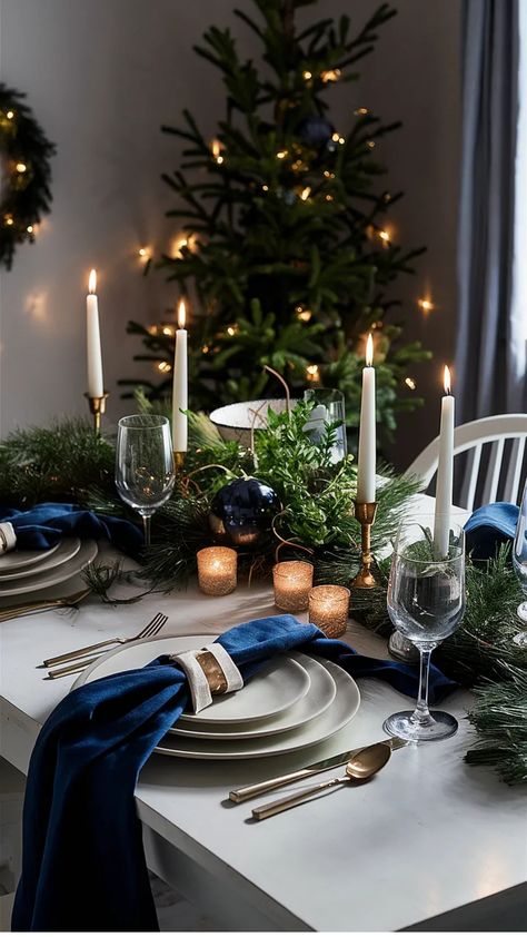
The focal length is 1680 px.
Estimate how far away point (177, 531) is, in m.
2.009
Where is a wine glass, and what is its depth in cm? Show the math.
Position in the image: (426, 613)
Endpoints: (421, 740), (430, 515)
Apparent span = √((430 − 421)² + (740 − 515)²) = 225 px
Real span ≈ 20.6 cm
Distance = focal length × real span / apparent span = 1680 × 20.6 / 225 = 153.8 cm
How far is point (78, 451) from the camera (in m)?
2.253
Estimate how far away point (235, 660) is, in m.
1.616
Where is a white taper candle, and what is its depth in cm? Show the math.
Position in the image: (445, 473)
Endpoints: (438, 558), (447, 368)
Apparent span = √((447 − 438)² + (558 − 368)²) = 190 px
Real span ≈ 19.1 cm
Distance = focal length × real span / apparent span = 1680 × 19.1 / 190 = 168.9 cm
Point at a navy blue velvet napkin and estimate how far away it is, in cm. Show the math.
Position in the image: (109, 769)
Endpoints: (12, 919), (312, 625)
Apparent span = √((312 − 12)² + (919 − 625)²) = 420 px
Real span ≈ 37.5 cm
Distance = focal length × real span / apparent span = 1680 × 37.5 / 420 = 150.0 cm
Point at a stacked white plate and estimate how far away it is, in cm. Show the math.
Position in the image: (249, 710)
Endpoints: (73, 686), (354, 714)
Apparent span = √((354 − 73)² + (714 − 686)²) = 282 px
Real span ≈ 26.3 cm
Distance = focal length × real span / apparent span = 1680 × 26.3 / 282 = 156.7 cm
